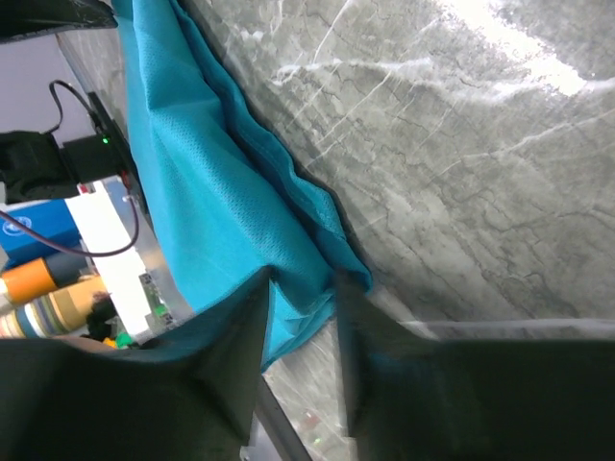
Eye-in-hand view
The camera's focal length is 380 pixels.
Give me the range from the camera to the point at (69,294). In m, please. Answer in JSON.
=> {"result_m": 2.387}
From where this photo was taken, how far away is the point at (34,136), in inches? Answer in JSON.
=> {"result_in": 18.6}
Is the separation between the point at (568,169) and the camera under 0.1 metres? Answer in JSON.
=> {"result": true}
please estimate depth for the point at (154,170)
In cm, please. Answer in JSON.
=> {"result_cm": 22.3}
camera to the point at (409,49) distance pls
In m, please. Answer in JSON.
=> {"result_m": 0.100}
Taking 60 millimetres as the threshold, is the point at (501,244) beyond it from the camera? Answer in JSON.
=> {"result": true}
